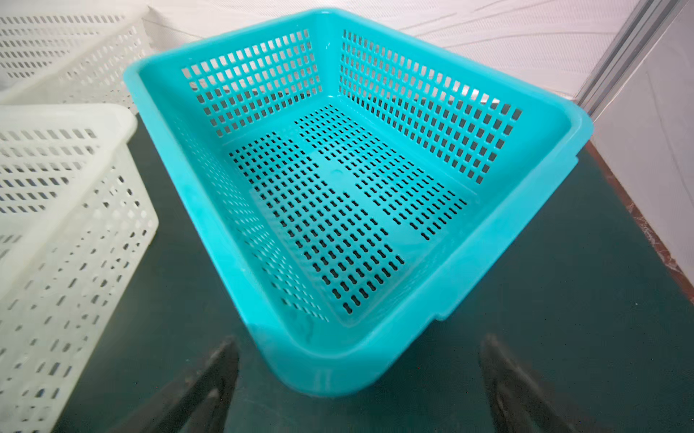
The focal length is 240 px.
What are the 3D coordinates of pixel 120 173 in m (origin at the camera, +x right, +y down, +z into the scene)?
(-0.181, -0.027, 0.186)

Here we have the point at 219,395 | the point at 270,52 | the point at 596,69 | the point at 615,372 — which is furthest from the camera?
the point at 596,69

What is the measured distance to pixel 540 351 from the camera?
0.190 metres

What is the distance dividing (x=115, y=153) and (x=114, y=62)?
23.5 centimetres

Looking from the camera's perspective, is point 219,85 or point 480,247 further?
point 219,85

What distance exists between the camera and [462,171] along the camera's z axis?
284 mm

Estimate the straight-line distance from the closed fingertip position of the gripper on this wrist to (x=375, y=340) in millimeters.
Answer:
9

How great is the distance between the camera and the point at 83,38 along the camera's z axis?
0.406 meters

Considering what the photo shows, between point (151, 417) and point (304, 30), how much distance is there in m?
0.392

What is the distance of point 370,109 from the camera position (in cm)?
35.0

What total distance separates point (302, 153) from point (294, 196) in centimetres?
7.5

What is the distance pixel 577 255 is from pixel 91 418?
41.6cm

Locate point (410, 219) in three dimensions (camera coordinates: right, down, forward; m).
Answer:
(0.058, 0.008, 0.256)

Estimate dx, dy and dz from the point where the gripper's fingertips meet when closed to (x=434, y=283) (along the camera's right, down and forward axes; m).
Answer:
(0.037, -0.019, 0.020)

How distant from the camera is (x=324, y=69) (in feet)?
1.224

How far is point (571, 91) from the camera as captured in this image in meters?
0.396

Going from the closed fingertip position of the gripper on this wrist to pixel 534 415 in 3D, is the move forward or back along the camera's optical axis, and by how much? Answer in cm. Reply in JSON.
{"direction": "back", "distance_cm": 3.1}

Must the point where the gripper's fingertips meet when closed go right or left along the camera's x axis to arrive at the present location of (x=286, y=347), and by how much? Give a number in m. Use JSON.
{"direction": "left", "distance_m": 0.027}

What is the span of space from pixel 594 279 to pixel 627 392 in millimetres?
85

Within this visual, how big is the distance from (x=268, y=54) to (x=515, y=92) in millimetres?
291

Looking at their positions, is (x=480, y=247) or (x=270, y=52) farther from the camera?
(x=270, y=52)

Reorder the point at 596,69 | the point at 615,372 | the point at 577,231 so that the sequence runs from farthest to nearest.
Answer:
the point at 596,69 → the point at 577,231 → the point at 615,372

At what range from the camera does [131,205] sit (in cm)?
20.4

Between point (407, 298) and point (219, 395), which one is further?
point (407, 298)

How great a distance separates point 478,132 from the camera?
0.850 feet

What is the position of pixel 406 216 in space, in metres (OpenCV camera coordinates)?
(0.054, 0.005, 0.258)

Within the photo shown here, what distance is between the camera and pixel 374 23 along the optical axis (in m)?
0.300
